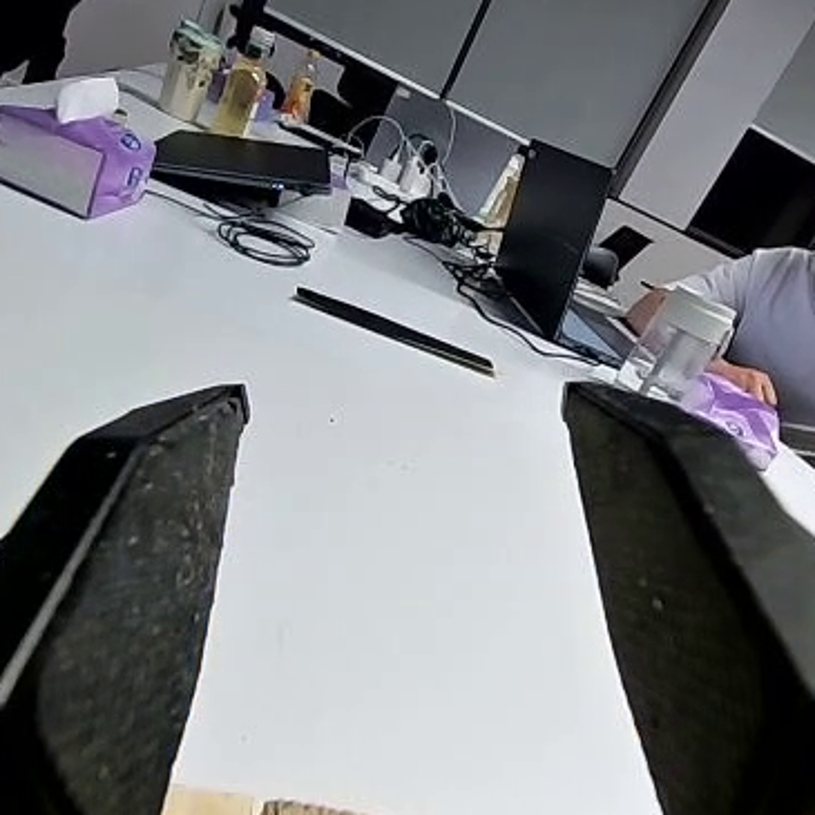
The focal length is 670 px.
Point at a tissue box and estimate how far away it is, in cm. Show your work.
Pixel: (88, 168)
Edge pixels: (50, 201), (77, 121)
Size in pixels = √((77 - 50)² + (201 - 121)²) = 84 px
Physical size ≈ 6.6 cm
Depth = focal length · physical size / size in pixels = 670 · 6.6 / 84 = 52.6 cm
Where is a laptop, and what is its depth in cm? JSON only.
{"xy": [559, 202], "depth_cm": 94.1}
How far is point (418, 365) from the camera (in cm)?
60.0
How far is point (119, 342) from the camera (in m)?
0.400
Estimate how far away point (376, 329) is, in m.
0.629
